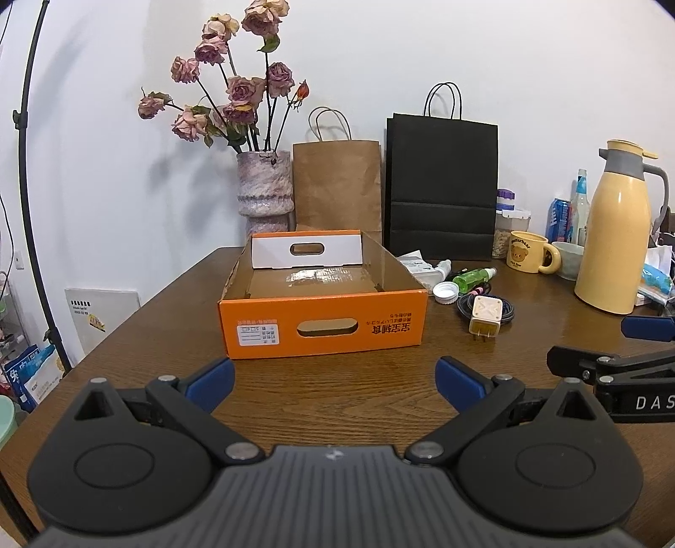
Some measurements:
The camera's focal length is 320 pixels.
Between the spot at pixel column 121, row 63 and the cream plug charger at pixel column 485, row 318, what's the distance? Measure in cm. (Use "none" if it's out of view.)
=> 118.8
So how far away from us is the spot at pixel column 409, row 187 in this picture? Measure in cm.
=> 66.9
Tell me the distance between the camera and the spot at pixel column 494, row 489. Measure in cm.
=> 4.3
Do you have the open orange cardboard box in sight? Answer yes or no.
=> Yes
